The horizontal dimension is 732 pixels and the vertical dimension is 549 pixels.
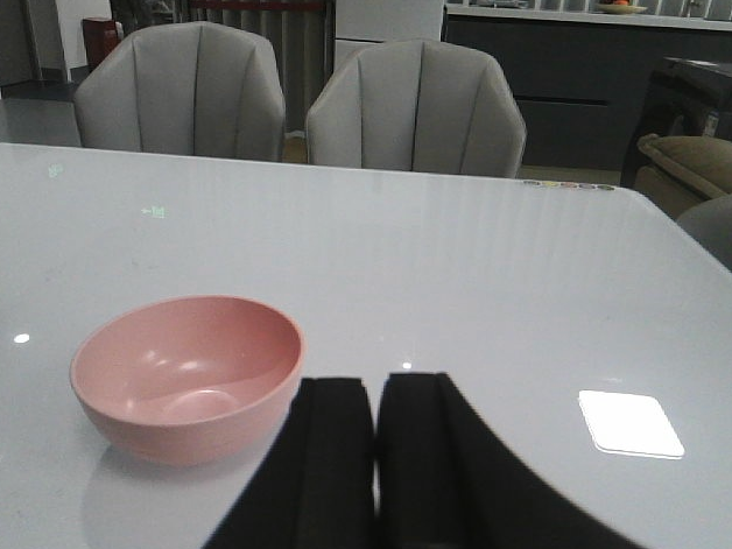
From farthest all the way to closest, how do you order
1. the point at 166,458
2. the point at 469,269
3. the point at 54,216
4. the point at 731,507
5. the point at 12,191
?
the point at 12,191 > the point at 54,216 > the point at 469,269 > the point at 731,507 > the point at 166,458

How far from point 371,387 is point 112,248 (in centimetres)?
34.1

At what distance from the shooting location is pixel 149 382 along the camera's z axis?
0.38m

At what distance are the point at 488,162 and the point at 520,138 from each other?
0.272 feet

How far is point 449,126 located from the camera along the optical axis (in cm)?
127.5

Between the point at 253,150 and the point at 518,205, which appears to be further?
the point at 253,150

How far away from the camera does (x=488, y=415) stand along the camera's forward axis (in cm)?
39.8

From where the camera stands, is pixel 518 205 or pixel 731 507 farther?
pixel 518 205

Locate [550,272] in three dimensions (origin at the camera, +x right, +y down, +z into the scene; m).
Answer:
(0.195, -0.003, 0.610)

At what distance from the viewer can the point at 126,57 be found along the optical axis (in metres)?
1.30

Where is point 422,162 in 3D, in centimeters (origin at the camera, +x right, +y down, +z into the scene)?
(13.0, -25.8, 131.6)

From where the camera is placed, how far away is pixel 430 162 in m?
1.31

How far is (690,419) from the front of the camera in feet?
1.34

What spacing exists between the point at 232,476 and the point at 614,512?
219 millimetres

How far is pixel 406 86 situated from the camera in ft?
4.23

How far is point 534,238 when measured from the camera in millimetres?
689

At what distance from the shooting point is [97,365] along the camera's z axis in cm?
34.0

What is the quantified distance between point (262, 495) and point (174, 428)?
0.22 m

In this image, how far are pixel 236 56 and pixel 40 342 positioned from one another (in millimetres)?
1029

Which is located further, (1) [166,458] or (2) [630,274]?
(2) [630,274]

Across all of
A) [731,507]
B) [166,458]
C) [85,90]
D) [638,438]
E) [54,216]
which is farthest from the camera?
[85,90]

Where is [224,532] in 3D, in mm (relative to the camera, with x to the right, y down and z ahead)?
(-18, 33, 75)

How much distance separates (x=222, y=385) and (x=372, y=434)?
0.31m
